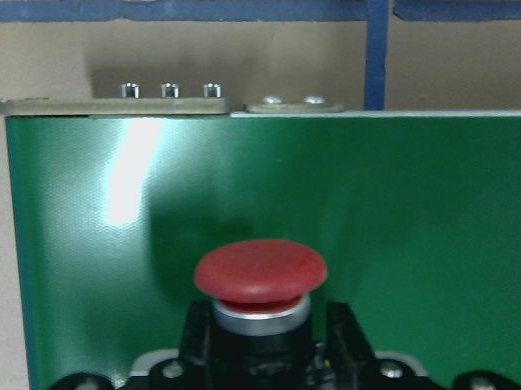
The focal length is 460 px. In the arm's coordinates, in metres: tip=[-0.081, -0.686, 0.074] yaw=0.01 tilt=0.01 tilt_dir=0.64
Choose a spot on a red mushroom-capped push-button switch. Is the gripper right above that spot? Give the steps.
Red mushroom-capped push-button switch: pixel (262, 268)
Where the gripper would land: (276, 328)
Offset right in the image ≈ -0.006 m
Offset up in the image ≈ 0.028 m
Image right, in the arm's axes = (cos(yaw), sin(yaw)) = (cos(0.01), sin(0.01)) = (1.000, 0.010)
Image up, in the arm's axes = (-sin(yaw), cos(yaw)) = (-0.010, 1.000)
Move = offset right × image right + offset up × image up = -0.006 × (1.000, 0.010) + 0.028 × (-0.010, 1.000) = (-0.006, 0.028) m
New position = tip + move = (-0.081, -0.686) + (-0.006, 0.028) = (-0.087, -0.658) m
Distance to move = √((-0.006)² + 0.028²) = 0.029 m
Lined up (within 0.02 m)? 0.029 ≥ 0.02, so no
